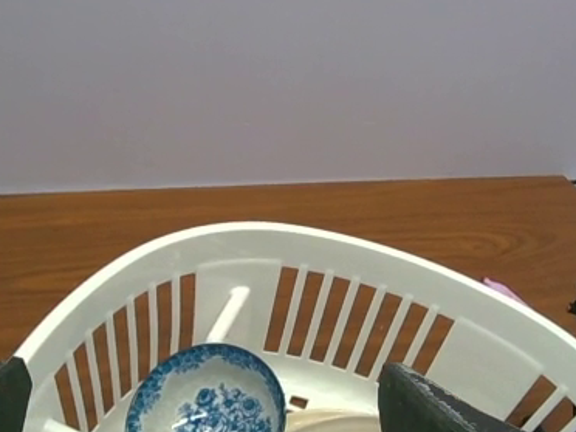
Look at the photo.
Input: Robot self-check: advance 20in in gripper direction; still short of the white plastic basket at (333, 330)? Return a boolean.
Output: False
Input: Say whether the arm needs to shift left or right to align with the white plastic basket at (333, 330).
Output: Right.
